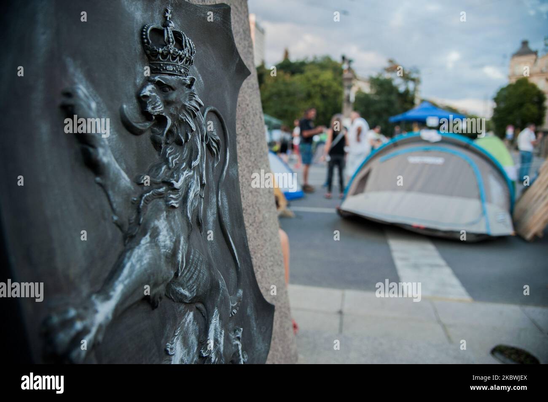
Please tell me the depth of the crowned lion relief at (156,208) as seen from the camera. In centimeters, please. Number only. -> 138.4
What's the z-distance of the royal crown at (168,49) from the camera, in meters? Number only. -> 1.436
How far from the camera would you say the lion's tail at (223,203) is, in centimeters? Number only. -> 169.5
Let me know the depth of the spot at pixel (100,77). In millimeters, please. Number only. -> 1312
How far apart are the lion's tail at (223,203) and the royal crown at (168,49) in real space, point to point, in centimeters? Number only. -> 44.2
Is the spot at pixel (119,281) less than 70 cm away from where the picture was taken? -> No
